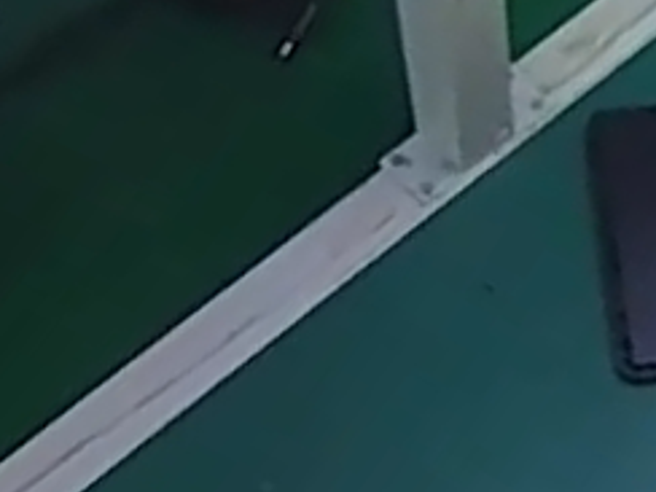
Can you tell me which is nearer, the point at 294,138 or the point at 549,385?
the point at 549,385

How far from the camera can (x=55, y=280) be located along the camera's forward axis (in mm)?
926

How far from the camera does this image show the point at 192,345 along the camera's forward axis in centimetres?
94.6

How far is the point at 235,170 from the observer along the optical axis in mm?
984

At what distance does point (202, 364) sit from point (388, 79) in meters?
0.20

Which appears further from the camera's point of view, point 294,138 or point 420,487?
point 294,138

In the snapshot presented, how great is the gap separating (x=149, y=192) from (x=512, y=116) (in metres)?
0.21

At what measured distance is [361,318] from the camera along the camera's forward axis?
941 millimetres

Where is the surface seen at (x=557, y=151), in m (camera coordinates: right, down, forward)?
(0.134, -0.055, 0.969)

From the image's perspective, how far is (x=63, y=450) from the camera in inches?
36.48

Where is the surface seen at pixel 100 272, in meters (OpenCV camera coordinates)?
(-0.123, 0.015, 0.935)

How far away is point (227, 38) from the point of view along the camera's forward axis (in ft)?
3.50

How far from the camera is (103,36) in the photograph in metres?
1.09

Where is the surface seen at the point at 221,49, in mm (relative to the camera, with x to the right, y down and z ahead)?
(-66, -123, 1065)

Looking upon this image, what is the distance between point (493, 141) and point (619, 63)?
103mm

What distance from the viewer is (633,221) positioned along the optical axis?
3.065ft

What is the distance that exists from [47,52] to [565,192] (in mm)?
348

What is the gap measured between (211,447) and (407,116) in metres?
0.23

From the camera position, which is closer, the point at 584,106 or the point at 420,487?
the point at 420,487

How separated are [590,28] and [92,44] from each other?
1.038 feet

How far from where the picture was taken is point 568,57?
3.301 feet
